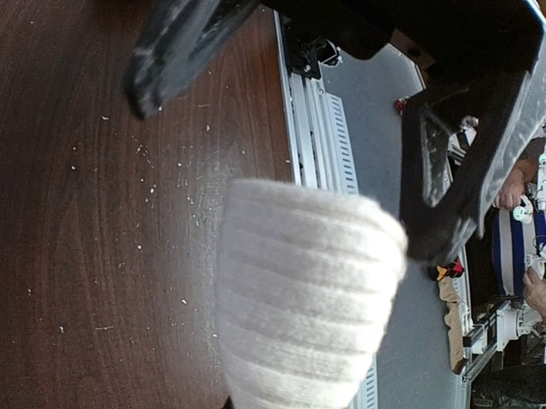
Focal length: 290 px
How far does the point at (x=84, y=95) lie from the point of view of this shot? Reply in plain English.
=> Relative to the camera, the point at (x=84, y=95) sits at a depth of 25.5 centimeters.
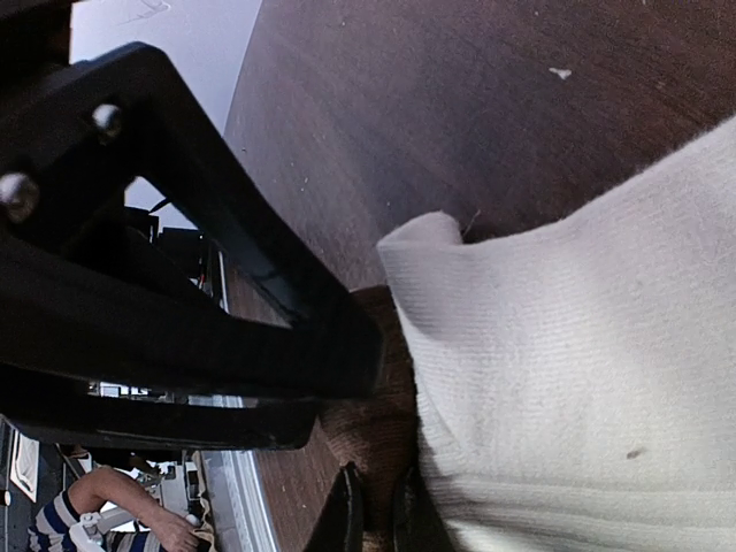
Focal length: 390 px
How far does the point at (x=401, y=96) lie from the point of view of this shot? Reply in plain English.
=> Relative to the camera, the point at (x=401, y=96) sits at a depth of 11.5 centimeters.
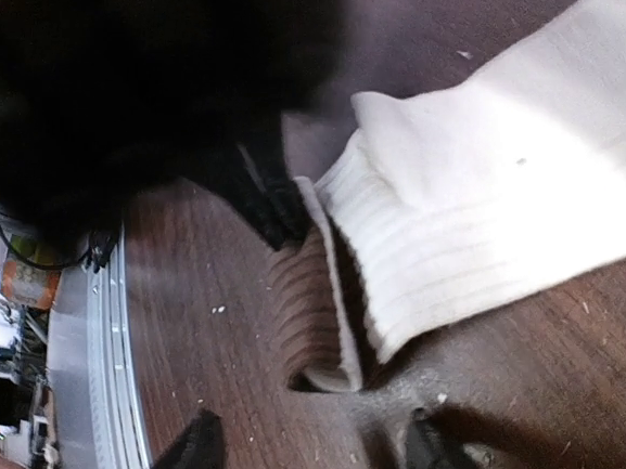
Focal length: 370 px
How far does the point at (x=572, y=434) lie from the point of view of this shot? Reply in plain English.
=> Relative to the camera, the point at (x=572, y=434) sits at a depth of 6.4 centimeters.
